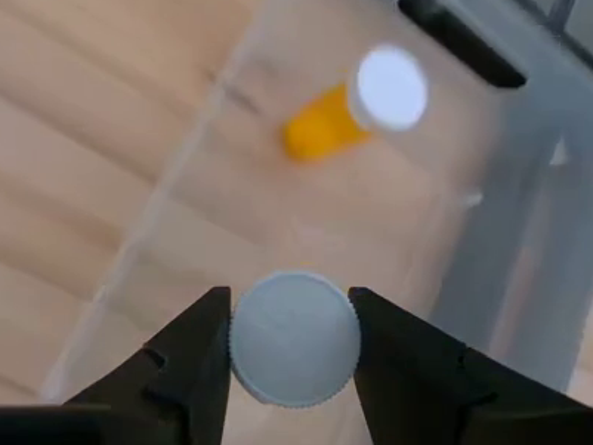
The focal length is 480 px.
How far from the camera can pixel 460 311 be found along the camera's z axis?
24.8 centimetres

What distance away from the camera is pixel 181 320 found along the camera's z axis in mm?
85

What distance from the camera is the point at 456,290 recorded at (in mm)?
248

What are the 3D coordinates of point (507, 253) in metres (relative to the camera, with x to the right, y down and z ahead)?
(0.110, 0.016, 0.262)

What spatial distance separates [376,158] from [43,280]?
15.5cm

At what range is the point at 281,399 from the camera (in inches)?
3.44

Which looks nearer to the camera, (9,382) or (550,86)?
(9,382)

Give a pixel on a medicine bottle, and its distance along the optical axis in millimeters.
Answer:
(295, 337), 90 millimeters

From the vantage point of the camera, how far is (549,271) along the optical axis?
213 mm

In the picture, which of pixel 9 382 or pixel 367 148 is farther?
pixel 367 148

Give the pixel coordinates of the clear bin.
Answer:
(549, 176)

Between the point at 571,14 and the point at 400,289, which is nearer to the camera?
the point at 400,289

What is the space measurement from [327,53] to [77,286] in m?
0.15

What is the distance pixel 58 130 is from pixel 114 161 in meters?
0.02

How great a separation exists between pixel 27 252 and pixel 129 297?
41 millimetres

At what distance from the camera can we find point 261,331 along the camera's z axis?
0.294 feet

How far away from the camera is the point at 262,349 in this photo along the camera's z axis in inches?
3.51

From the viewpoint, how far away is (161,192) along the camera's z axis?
0.619ft

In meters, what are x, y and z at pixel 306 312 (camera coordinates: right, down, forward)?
(0.002, 0.017, 0.092)
